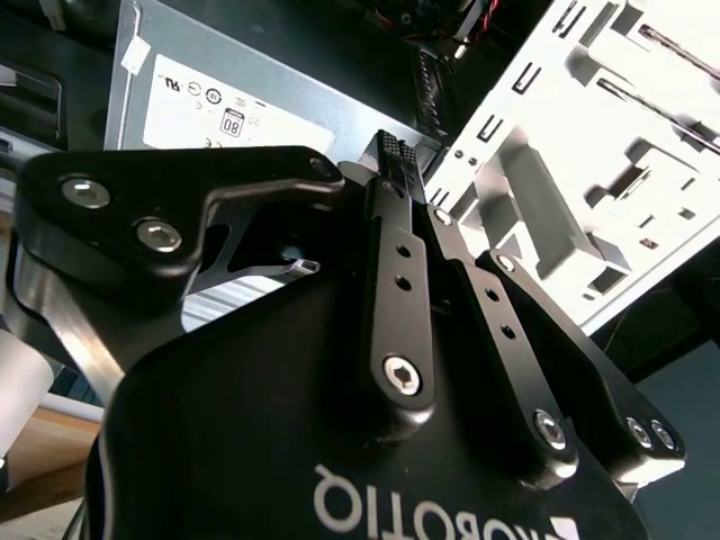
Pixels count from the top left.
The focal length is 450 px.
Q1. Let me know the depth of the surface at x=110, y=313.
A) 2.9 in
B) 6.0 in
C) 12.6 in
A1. A)

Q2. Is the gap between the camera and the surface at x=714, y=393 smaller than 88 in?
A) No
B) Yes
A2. B)

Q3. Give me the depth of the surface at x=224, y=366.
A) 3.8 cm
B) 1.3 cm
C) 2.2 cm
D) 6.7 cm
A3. D)

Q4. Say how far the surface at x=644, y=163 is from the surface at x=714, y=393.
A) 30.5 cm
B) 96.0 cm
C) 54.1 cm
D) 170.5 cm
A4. D)

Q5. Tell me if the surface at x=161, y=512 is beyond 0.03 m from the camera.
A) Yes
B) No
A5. A)

